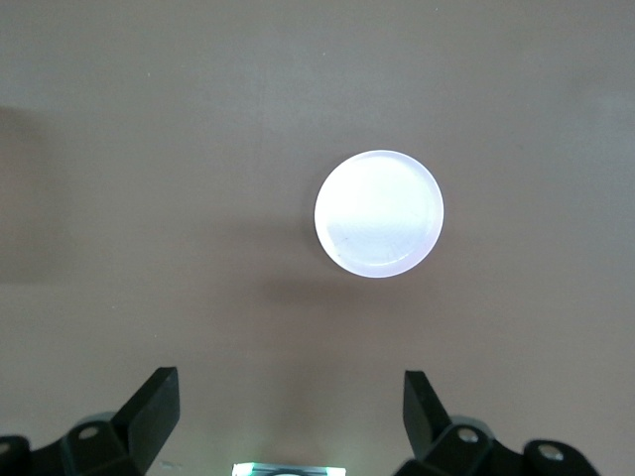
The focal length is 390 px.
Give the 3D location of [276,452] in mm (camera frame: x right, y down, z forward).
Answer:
(-75, 366, 655)

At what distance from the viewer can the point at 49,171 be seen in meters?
0.549

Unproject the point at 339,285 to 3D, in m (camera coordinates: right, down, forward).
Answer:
(0.031, 0.070, 0.592)

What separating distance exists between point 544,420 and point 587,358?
130 mm

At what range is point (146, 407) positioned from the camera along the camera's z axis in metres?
0.121

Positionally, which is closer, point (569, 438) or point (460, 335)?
point (460, 335)

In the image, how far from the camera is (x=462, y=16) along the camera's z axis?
51.3cm

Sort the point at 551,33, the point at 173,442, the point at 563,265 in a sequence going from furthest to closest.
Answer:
the point at 173,442, the point at 563,265, the point at 551,33

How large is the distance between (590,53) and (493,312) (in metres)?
0.394

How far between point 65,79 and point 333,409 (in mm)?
636

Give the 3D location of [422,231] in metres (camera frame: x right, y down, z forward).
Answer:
(0.152, -0.012, 0.569)

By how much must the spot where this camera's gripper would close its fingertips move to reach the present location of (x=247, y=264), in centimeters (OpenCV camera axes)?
(-9.9, -2.2, 41.9)

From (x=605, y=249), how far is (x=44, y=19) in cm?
86.7

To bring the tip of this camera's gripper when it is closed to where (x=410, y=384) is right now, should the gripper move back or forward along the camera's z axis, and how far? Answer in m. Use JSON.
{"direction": "back", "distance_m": 0.024}

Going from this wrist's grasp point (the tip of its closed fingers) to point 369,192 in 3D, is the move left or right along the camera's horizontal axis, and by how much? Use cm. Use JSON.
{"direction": "right", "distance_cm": 8.3}

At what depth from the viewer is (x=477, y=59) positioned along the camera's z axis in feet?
1.720

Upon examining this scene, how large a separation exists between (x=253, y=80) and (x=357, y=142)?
16.7cm

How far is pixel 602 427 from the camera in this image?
65.1 cm

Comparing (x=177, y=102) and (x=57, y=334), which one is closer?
(x=177, y=102)

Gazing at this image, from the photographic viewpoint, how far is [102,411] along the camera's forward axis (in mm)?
633

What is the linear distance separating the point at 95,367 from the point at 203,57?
0.510 metres

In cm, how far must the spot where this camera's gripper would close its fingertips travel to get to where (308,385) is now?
49.7

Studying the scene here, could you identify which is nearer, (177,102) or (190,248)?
(177,102)

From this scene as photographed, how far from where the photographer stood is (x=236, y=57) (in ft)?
1.706

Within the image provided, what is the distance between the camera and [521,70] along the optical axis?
528 mm

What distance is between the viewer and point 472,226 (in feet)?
1.884

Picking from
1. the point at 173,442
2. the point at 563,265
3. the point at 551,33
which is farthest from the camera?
the point at 173,442
